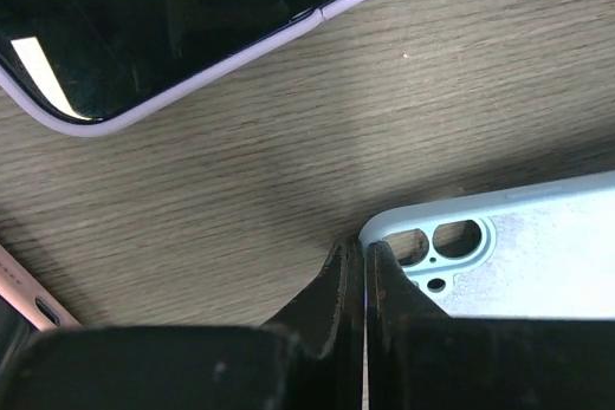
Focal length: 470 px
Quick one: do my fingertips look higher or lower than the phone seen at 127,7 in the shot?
lower
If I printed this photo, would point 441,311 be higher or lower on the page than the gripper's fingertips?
lower
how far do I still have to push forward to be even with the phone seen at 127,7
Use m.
0.012
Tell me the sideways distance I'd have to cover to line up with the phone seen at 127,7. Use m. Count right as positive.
-0.049
